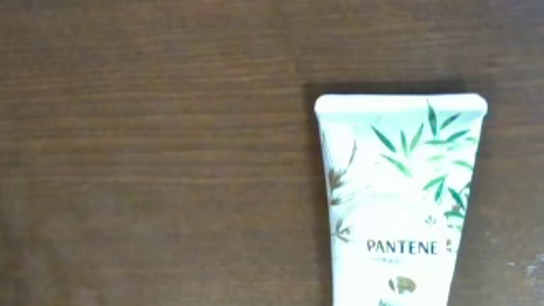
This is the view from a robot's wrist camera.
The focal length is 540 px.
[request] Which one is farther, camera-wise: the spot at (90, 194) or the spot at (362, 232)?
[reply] Looks like the spot at (90, 194).
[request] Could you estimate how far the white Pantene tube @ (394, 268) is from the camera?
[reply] About 23.0 centimetres.
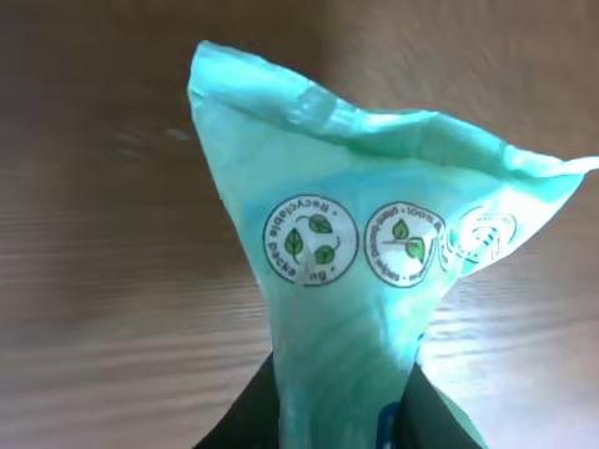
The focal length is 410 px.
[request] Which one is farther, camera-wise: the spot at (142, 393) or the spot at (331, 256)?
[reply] Looks like the spot at (142, 393).
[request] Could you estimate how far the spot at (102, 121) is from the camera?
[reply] About 11.0 centimetres.
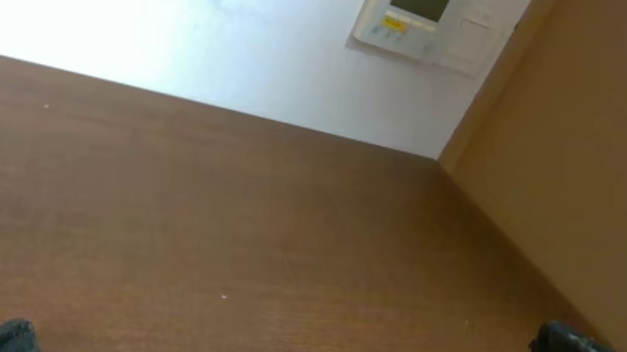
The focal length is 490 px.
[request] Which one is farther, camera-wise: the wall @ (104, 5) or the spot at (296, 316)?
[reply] Looks like the wall @ (104, 5).
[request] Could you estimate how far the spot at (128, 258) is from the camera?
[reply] About 34.4 centimetres.
